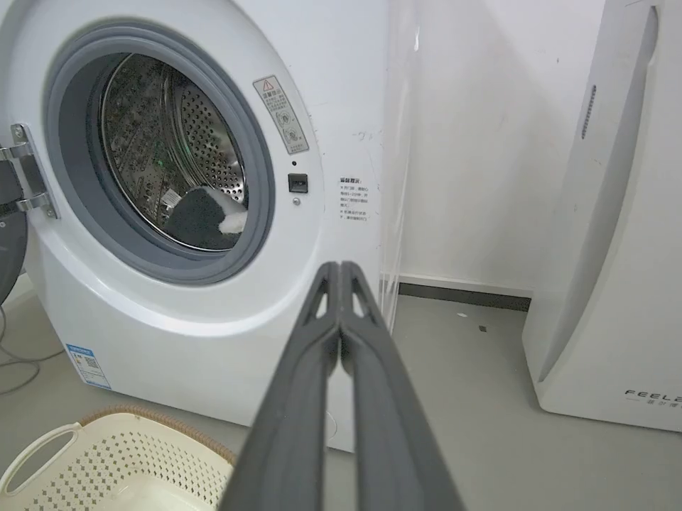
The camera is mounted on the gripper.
Estimate the camera's range to the spot at <127, 114>.
a. 30.3 cm
b. 16.7 cm
c. 54.8 cm

c

please estimate depth for the spot at <664, 378>
a. 78.0 cm
b. 39.8 cm
c. 55.7 cm

c

Of the two, the spot at <357, 163> and the spot at <138, 219>, which is closest to the camera?
a. the spot at <357, 163>
b. the spot at <138, 219>

a

Please tell me whether the spot at <413, 240> or the spot at <152, 47> is farther from the camera.
a. the spot at <152, 47>
b. the spot at <413, 240>

b

For this image, determine the depth of the spot at <343, 417>.
a. 53.3 cm
b. 107.3 cm
c. 216.0 cm

a

Let me check the distance from the spot at <138, 219> to the spot at <127, 114>.
a. 7.8 cm
b. 17.0 cm

b

